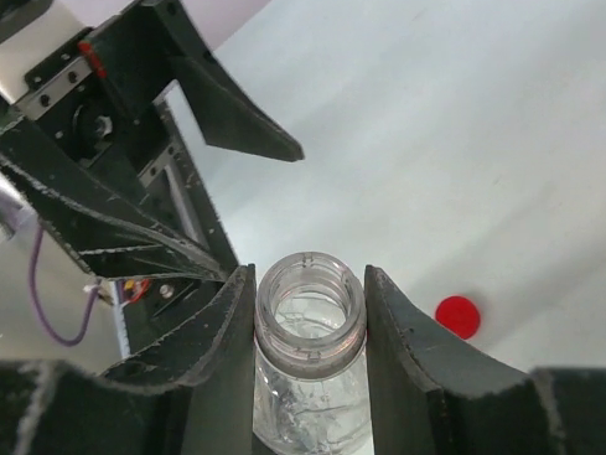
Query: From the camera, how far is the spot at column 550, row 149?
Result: 37.5 cm from the camera.
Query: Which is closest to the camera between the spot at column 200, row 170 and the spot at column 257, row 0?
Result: That would be the spot at column 200, row 170.
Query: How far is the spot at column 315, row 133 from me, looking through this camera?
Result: Estimated at 52.6 cm.
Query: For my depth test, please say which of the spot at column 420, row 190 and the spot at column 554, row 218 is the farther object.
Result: The spot at column 420, row 190 lies farther out.
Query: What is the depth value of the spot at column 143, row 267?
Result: The depth is 26.3 cm.
